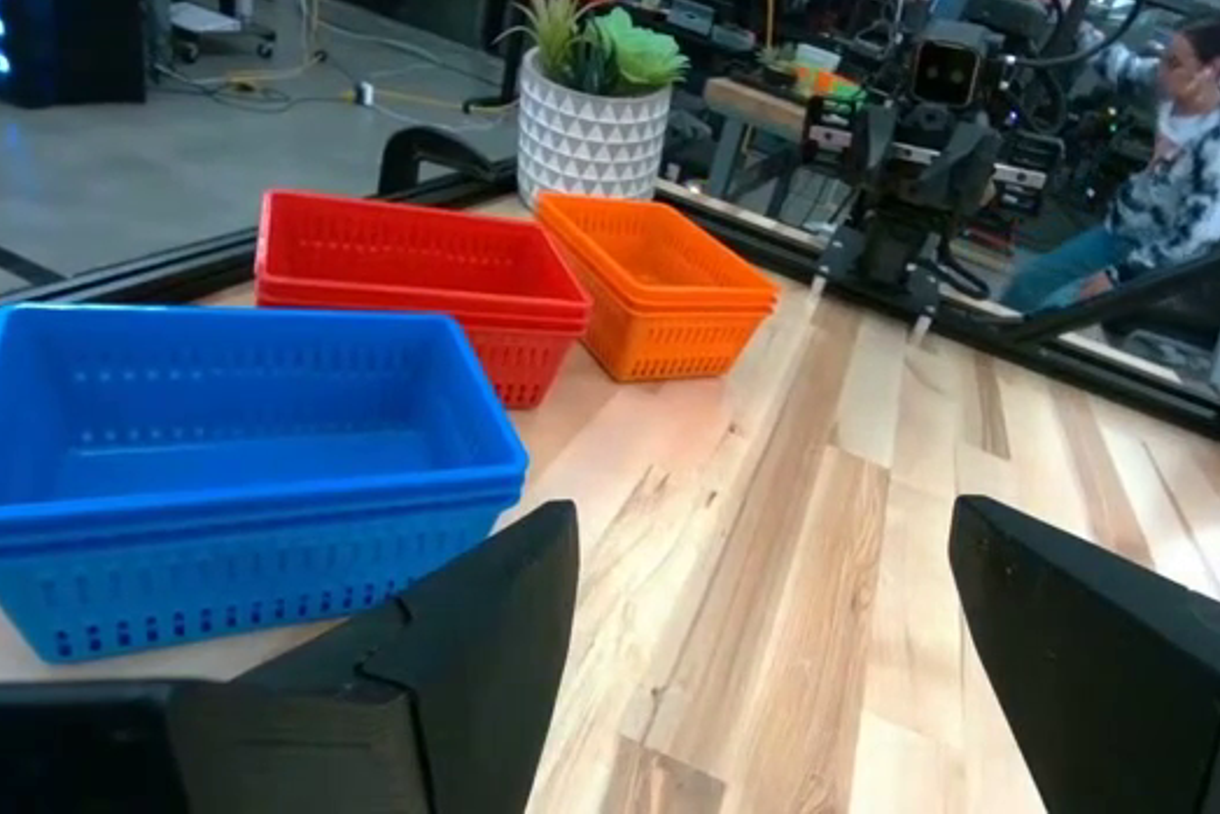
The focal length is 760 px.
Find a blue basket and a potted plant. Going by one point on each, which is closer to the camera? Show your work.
Blue basket: at (225, 467), depth ≈ 30.1 cm
Potted plant: at (603, 66), depth ≈ 65.4 cm
Compare the depths: 30.1 < 65.4
Answer: blue basket
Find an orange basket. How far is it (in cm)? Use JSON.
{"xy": [654, 255], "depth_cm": 59.9}
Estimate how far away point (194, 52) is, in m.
4.029
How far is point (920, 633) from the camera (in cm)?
36.3
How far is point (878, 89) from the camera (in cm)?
56.8
